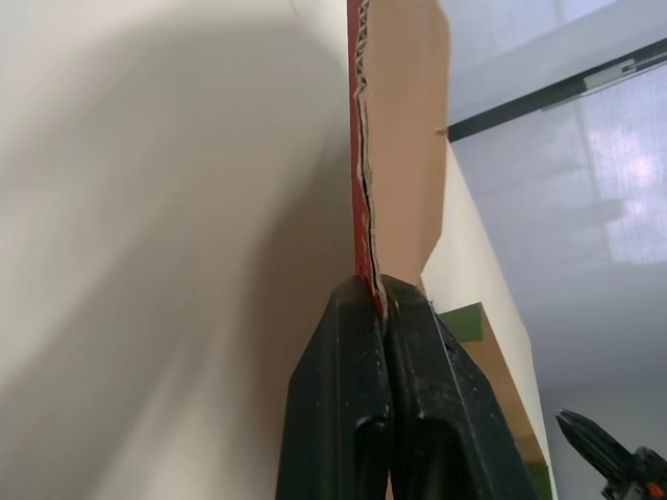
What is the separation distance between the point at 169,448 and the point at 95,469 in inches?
0.85

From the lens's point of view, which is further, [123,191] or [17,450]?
[123,191]

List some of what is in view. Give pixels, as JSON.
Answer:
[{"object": "lid", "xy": [400, 135]}]

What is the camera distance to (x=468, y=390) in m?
0.061

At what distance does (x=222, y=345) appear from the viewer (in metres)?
0.145

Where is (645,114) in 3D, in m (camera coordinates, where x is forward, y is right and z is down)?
(0.833, 0.642, -0.284)

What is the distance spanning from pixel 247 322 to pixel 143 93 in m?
0.093

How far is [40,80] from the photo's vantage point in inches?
4.50

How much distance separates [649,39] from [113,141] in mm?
979

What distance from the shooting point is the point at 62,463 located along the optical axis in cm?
9.3

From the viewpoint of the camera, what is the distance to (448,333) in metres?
0.070

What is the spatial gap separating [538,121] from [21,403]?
1009 mm

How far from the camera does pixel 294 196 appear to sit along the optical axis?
0.701 ft

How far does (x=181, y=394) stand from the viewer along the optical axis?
12.6cm

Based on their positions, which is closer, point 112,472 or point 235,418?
point 112,472

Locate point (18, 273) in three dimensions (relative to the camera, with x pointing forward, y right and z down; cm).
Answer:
(9.7, -7.7, 0.5)

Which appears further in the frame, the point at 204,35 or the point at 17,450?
the point at 204,35

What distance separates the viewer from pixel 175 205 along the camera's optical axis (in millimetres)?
144
